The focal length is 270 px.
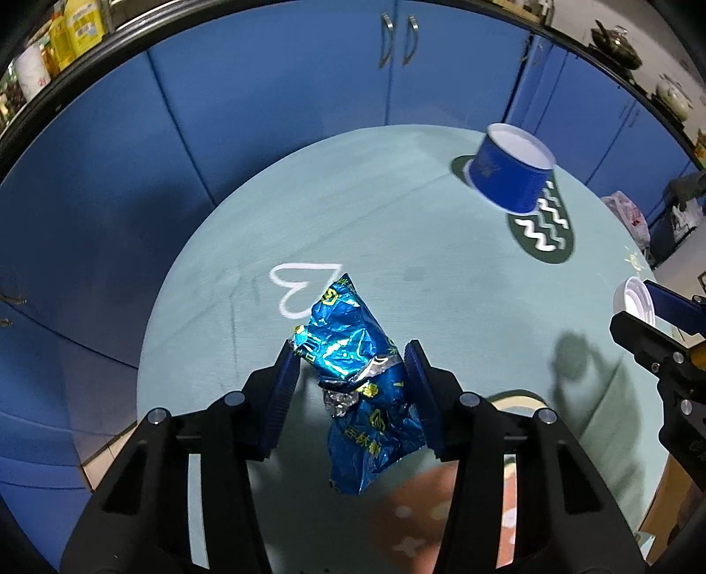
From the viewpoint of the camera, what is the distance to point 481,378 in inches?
5.72

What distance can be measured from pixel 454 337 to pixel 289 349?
0.10 metres

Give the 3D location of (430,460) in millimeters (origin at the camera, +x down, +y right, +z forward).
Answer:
(99, 44, 124)

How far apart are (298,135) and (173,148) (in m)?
0.20

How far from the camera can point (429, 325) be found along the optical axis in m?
0.16

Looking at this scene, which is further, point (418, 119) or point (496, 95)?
point (496, 95)

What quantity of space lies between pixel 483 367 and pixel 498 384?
0.052ft

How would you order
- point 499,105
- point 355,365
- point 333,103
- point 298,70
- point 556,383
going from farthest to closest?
point 499,105 > point 333,103 > point 298,70 > point 556,383 > point 355,365

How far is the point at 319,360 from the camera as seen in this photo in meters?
0.10

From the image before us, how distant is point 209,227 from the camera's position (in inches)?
8.01

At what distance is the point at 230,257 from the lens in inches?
7.40

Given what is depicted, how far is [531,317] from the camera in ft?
0.54

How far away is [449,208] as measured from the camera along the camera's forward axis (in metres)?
0.21

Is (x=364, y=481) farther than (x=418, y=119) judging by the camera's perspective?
No

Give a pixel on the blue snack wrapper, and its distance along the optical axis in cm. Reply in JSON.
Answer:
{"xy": [353, 375], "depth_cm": 10.2}

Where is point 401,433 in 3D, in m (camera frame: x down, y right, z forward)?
(0.060, 0.020, 0.096)

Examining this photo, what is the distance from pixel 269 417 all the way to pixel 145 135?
0.33m

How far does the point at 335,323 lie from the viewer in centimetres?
11.3
